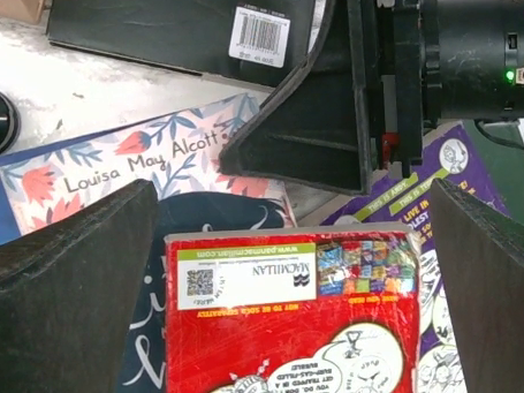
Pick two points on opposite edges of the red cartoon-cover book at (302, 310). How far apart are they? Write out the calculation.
Real span ≈ 12.6 cm
Opposite edges: (167, 310), (418, 310)
Apparent span = 418 - 167 = 251 px
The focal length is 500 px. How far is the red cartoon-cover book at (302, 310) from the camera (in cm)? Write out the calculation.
Distance = focal length · real span / apparent span = 500 · 12.6 / 251 = 25.1 cm
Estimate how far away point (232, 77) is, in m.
0.30
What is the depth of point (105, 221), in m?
0.11
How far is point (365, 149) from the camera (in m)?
0.21
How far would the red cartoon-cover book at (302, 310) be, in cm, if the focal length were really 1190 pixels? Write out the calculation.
Distance = focal length · real span / apparent span = 1190 · 12.6 / 251 = 59.7 cm
